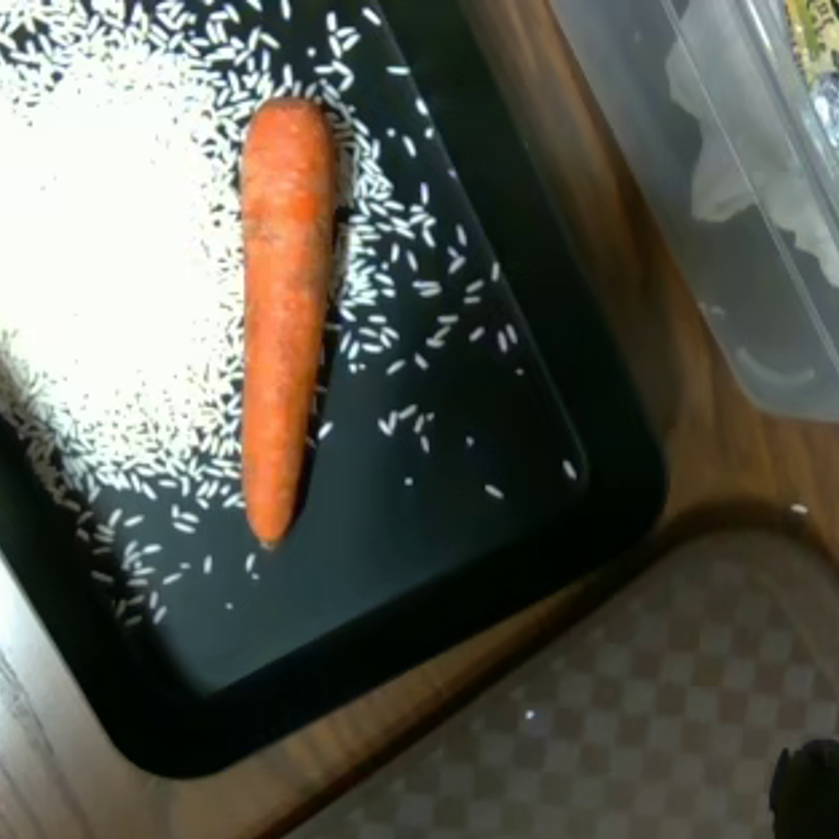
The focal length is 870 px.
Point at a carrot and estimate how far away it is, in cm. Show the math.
Location: (288, 148)
Endpoints: (289, 100), (289, 529)
Size in the image = 529 − 100 = 429 px
Real size ≈ 13.0 cm
Distance from the camera = focal length × real size / size in the image = 870 × 13.0 / 429 = 26.4 cm
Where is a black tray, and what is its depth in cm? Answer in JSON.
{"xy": [406, 561], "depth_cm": 29.4}
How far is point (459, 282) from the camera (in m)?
0.29
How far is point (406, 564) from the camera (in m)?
0.29
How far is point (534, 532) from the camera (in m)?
0.30
